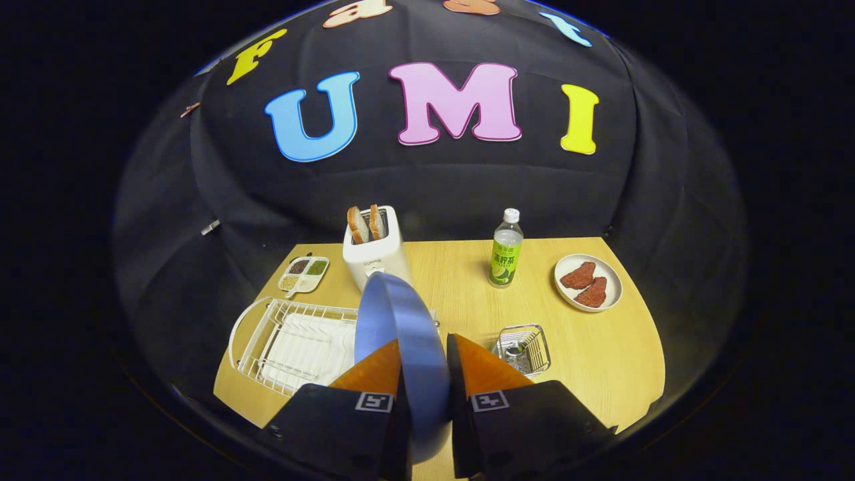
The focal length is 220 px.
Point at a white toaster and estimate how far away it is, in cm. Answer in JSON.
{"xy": [374, 250], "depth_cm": 40.5}
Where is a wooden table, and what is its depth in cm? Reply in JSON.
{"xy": [600, 347], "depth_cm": 31.3}
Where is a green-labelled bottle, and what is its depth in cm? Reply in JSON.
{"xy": [505, 250], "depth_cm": 42.3}
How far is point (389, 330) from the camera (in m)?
0.216
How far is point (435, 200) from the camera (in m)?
0.650
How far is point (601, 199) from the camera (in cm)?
65.0
